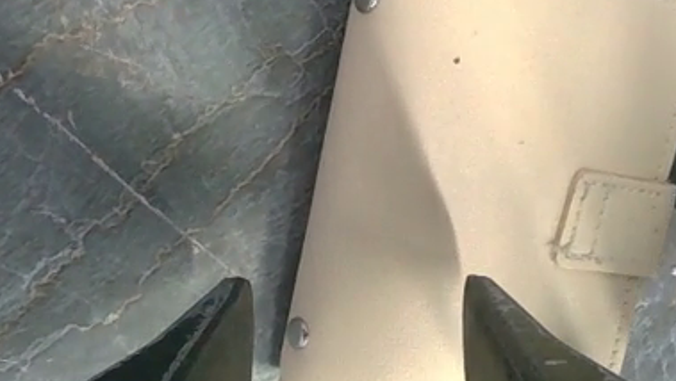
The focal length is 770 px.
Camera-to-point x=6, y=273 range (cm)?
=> 13.9 cm
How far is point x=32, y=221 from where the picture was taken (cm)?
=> 13.9 cm
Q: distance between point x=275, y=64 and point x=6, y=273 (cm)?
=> 6.4 cm
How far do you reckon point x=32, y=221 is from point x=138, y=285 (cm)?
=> 2.5 cm
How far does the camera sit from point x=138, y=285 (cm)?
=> 15.4 cm
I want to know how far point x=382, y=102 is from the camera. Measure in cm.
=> 15.1 cm
